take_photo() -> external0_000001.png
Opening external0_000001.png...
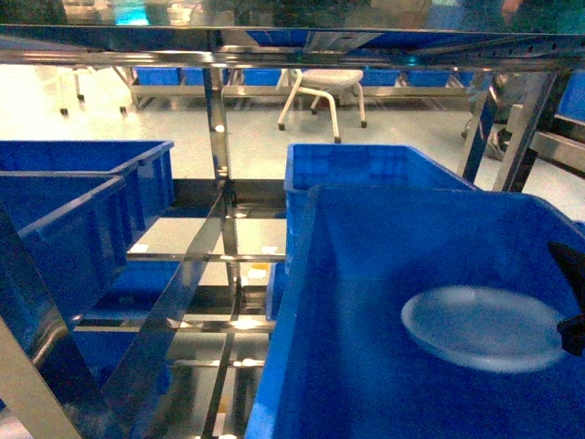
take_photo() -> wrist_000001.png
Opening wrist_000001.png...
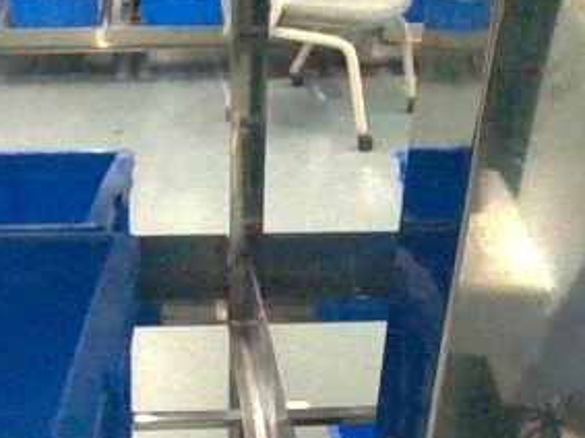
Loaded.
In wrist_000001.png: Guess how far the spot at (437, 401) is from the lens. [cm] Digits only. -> 15.6
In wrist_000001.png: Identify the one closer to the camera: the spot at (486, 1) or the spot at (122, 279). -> spot at (486, 1)
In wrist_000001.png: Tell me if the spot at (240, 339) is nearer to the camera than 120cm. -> yes
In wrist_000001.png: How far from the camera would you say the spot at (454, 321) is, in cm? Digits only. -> 14.8
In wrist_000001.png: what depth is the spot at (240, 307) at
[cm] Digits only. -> 94.2
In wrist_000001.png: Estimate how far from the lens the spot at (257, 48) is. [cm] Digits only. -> 90.6
